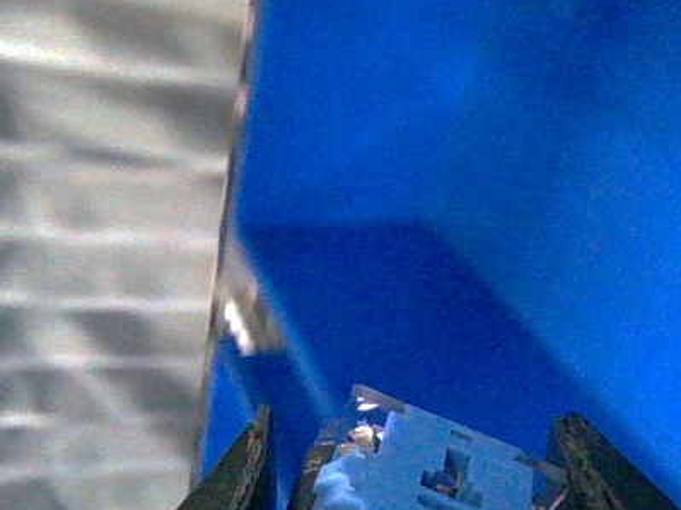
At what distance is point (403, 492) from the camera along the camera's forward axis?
8.3 cm

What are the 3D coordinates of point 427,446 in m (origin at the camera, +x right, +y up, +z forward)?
(0.012, -0.026, 0.090)

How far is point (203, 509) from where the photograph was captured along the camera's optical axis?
7.3cm

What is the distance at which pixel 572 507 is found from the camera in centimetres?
8.3

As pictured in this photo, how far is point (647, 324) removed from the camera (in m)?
0.36

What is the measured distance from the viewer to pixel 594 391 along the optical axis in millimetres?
387

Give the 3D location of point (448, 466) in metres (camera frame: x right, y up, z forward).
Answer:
(0.015, -0.029, 0.091)

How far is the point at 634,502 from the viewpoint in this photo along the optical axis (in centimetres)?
7.4

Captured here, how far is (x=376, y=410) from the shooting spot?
95mm

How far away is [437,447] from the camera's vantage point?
9.0 cm

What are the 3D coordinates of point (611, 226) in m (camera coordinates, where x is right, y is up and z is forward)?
(0.154, 0.016, 0.382)

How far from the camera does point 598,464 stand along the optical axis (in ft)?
0.26
